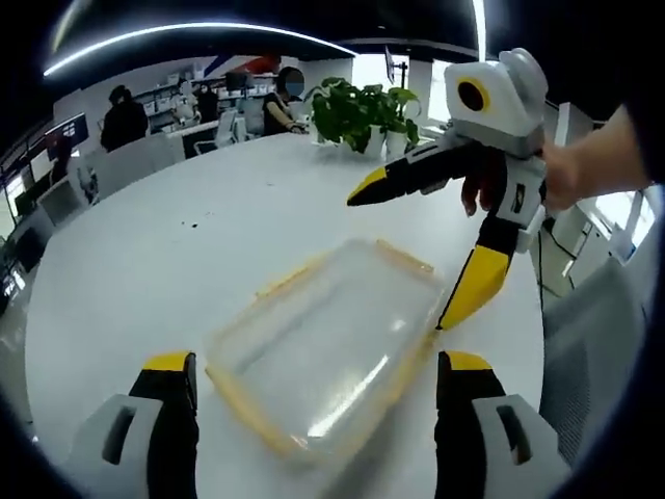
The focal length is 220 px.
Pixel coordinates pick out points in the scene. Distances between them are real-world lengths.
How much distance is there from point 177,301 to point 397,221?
1.179ft

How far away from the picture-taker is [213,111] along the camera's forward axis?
2.375 m

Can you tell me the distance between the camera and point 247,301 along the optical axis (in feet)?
0.751

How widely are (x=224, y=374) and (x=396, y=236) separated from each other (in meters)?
0.299

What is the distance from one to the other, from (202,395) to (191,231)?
0.927 feet

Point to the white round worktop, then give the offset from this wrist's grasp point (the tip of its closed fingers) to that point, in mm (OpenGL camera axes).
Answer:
(177, 260), offset (-222, 38, -150)

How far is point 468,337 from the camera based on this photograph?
0.194 meters

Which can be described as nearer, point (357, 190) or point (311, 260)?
point (357, 190)

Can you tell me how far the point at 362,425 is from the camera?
0.134 m

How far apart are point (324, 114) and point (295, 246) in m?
0.472

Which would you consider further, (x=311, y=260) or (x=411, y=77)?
(x=411, y=77)

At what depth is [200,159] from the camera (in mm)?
736

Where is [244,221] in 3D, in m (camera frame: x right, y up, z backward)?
(-0.141, 0.051, -0.355)

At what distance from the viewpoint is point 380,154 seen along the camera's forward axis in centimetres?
67.7

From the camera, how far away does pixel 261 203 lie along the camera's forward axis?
41.0cm

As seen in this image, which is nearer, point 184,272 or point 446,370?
point 446,370

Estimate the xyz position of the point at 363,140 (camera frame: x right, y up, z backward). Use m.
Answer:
(0.110, 0.343, -0.615)

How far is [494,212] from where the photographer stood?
0.100 metres
